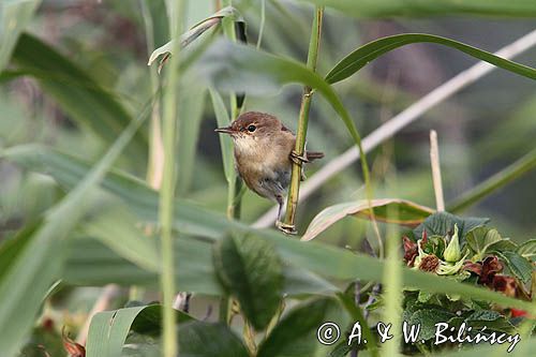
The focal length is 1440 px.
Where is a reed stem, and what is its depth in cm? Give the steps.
Location: (303, 124)
Edge pixels: (288, 232), (321, 6)
Span in pixels = sqrt((321 - 288)**2 + (232 - 6)**2) = 228 px
Actual span ~ 14.2 cm
Depth = focal length * actual span / span in pixels = 1440 * 14.2 / 228 = 89.7 cm
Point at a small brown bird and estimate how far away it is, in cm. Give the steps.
Location: (265, 154)
Edge pixels: (244, 113), (279, 222)
Span in pixels = sqrt((279 - 244)**2 + (222 - 113)**2) = 114 px
Actual span ~ 9.1 cm
Depth = focal length * actual span / span in pixels = 1440 * 9.1 / 114 = 114.9 cm
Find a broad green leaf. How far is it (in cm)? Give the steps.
Location: (187, 271)
Edge pixels: (67, 261), (337, 288)
Span in pixels = sqrt((337 - 67)**2 + (288 - 261)**2) = 271 px
Actual span ~ 14.2 cm
Depth = focal length * actual span / span in pixels = 1440 * 14.2 / 271 = 75.5 cm
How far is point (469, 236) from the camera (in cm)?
85.3
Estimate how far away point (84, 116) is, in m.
1.264
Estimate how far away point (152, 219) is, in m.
0.752
